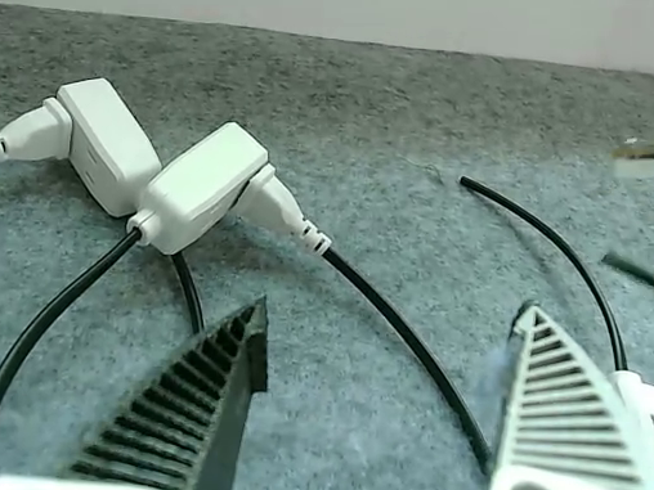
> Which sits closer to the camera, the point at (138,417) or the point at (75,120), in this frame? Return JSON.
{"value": "point at (138,417)"}
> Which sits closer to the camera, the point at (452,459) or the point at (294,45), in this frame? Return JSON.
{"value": "point at (452,459)"}
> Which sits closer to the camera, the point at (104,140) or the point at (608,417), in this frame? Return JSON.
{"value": "point at (608,417)"}
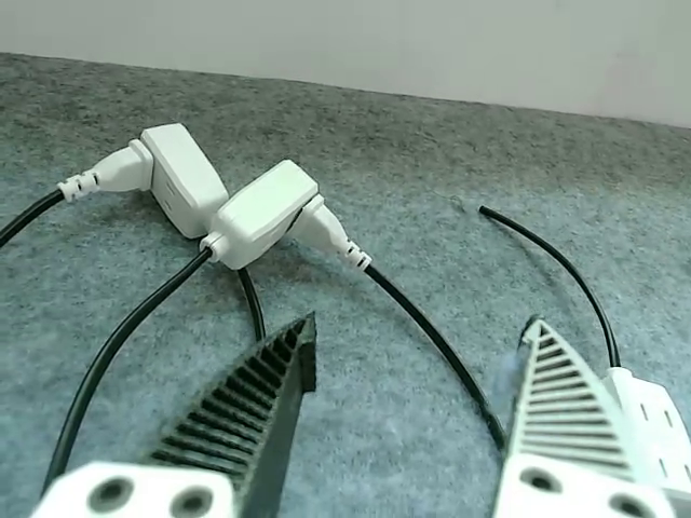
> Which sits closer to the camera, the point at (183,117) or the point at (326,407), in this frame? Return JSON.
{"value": "point at (326,407)"}
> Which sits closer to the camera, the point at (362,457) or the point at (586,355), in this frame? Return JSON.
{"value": "point at (362,457)"}
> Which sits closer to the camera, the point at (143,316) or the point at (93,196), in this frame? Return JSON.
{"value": "point at (143,316)"}
